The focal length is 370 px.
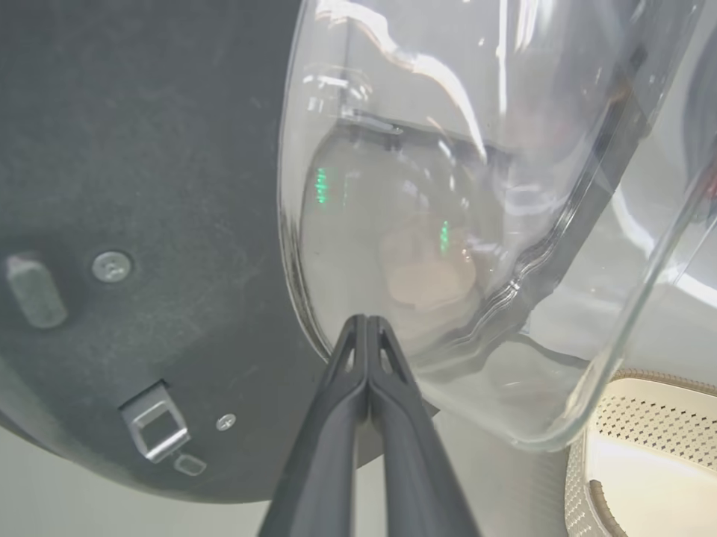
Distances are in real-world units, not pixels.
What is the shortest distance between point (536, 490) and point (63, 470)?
628 mm

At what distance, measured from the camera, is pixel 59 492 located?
0.475 meters

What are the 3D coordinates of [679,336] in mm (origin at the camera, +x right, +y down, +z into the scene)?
(375, 80, 411)

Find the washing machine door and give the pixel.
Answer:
(108, 148)

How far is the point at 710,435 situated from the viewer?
407 mm

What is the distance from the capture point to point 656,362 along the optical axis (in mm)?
446

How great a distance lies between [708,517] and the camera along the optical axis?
40.1 centimetres

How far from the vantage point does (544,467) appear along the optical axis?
0.466 metres

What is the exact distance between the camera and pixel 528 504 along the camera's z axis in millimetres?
437

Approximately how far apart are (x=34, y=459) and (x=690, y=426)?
0.857 meters

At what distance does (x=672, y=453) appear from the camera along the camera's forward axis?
441mm

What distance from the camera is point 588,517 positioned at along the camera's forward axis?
0.374m

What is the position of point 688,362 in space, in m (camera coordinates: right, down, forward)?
(0.399, 0.115, 0.424)

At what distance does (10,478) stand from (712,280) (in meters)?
0.905

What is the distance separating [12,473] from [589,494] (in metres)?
0.732
